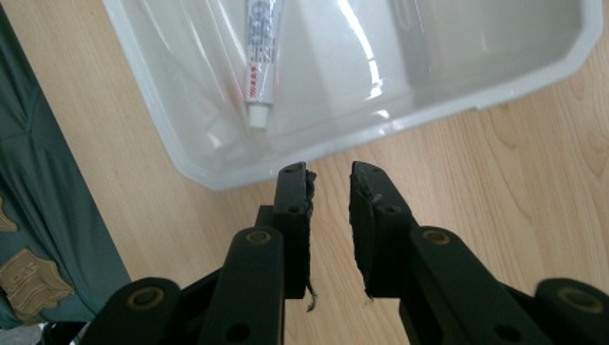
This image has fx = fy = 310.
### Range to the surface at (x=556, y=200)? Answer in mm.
259 mm.

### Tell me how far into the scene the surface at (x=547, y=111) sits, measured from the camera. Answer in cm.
24.6 cm.

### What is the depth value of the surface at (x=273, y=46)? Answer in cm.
23.9 cm.

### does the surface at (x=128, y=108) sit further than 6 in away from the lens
Yes.

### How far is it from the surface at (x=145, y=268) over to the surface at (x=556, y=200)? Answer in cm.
35.7 cm.

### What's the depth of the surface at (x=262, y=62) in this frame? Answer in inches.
9.5 in.

